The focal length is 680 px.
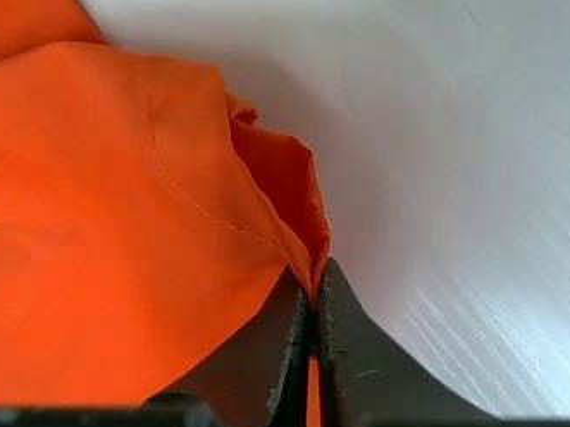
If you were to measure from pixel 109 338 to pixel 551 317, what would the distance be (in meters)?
0.14

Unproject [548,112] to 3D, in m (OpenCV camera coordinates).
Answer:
(0.067, -0.027, 0.172)

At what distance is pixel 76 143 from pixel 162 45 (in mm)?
41

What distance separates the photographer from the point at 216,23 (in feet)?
0.68

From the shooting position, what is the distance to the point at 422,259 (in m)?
0.20

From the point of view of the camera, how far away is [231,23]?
20.4cm

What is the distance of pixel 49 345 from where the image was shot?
24.0 cm

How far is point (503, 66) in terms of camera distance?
0.570ft

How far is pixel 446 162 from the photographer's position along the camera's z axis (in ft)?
0.61

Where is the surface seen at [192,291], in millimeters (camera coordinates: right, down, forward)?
(-27, 21, 194)

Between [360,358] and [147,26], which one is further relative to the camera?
[147,26]

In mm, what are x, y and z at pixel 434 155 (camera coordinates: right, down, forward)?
(41, -17, 187)

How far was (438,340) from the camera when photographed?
0.661 feet

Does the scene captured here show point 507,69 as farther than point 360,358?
Yes

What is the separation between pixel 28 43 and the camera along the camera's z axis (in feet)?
0.74

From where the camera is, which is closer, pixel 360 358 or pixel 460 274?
pixel 360 358

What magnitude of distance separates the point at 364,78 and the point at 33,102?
0.10 metres

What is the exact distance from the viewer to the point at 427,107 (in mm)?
185

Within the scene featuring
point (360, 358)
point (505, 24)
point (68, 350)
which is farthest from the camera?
point (68, 350)

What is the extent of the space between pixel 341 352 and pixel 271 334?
0.01 metres

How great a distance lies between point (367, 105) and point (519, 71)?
0.04 meters

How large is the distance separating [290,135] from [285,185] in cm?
2.6

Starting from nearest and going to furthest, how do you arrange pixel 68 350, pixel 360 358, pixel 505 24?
1. pixel 360 358
2. pixel 505 24
3. pixel 68 350
